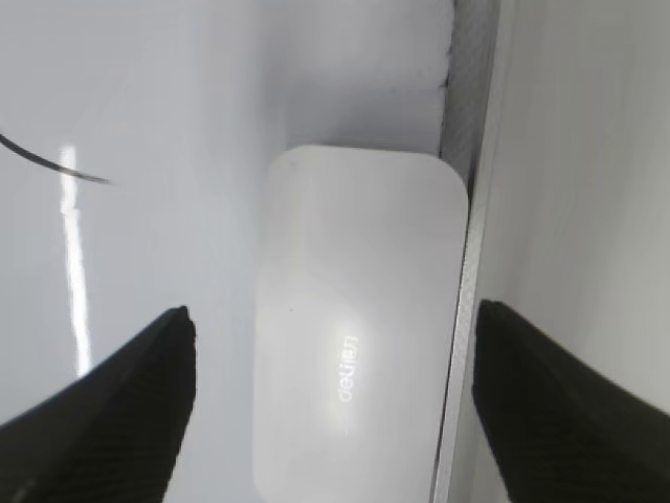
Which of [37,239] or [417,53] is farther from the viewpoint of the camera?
[37,239]

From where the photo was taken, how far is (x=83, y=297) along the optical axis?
198mm

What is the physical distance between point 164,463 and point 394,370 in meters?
0.104

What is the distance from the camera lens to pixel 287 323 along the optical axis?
0.624 feet

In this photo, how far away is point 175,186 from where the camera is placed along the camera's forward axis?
0.598ft

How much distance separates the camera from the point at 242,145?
0.175 meters

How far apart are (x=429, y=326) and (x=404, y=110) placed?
0.249ft

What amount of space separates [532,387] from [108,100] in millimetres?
159

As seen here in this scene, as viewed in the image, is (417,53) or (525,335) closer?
(525,335)

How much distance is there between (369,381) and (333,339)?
21 millimetres

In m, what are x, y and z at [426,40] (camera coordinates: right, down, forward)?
(0.028, -0.059, 0.160)

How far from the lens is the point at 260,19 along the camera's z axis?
16.4 centimetres

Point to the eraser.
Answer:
(356,420)

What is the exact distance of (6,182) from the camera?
0.189 metres

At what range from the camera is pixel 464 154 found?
0.169 meters

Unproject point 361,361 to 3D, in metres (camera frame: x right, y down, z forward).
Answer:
(0.009, 0.048, 0.190)

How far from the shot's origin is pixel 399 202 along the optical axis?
6.86 inches

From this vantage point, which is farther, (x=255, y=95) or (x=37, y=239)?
(x=37, y=239)
